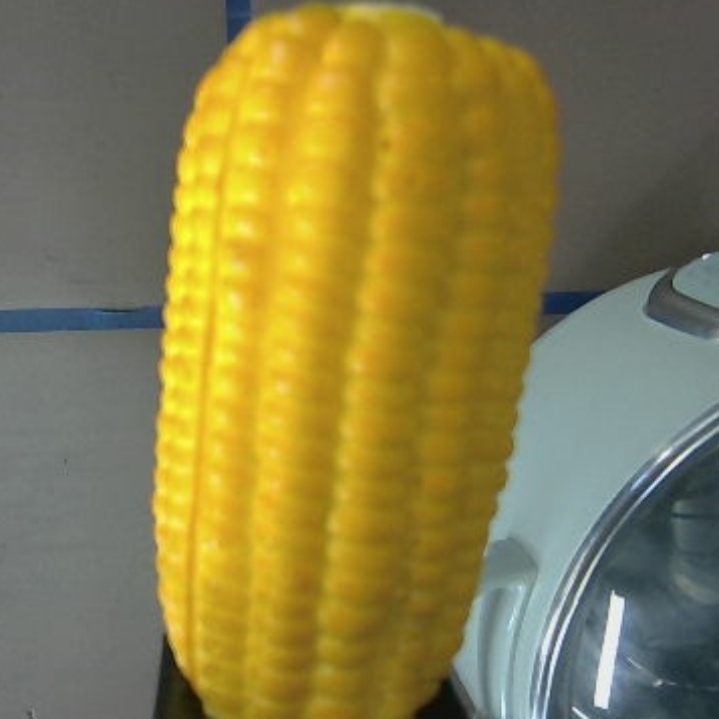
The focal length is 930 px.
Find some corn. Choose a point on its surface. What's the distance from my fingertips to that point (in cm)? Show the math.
Where the fingertips would meet: pixel (292, 683), depth ≈ 16.0 cm
Corn: pixel (365, 194), depth ≈ 10.2 cm
Ahead = object depth - fingertip depth = 10.2 - 16.0 = -5.8 cm
Right of the fingertips ≈ 0.4 cm
Down from the fingertips ≈ -7.5 cm
Total distance = sqrt(ahead^2 + right^2 + down^2) = sqrt((-5.8)^2 + 0.4^2 + (-7.5)^2) = 9.5 cm
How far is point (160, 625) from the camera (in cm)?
43.3
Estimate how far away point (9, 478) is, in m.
0.412
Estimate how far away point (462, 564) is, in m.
0.121
